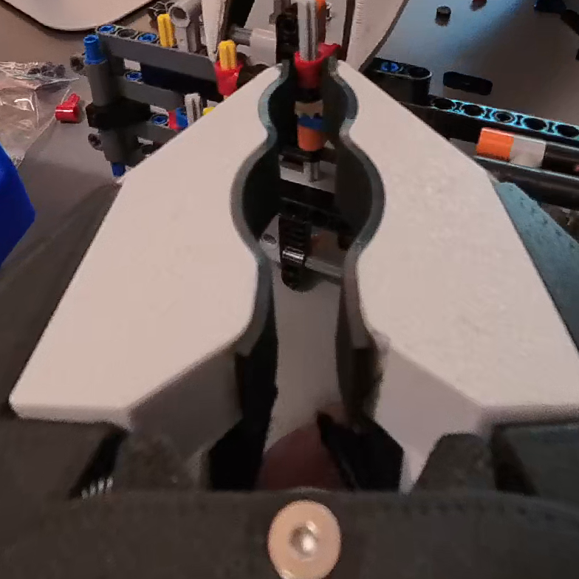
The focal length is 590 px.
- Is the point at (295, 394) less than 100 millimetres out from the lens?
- No
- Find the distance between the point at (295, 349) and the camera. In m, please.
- Approximately 0.210 metres.
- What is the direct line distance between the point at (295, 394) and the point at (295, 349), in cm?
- That's roughly 1.5 centimetres.
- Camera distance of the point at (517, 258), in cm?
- About 8.2 centimetres.
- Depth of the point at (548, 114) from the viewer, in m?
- Roughly 0.259 metres.
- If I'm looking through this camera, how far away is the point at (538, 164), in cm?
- It's about 14.1 centimetres away.
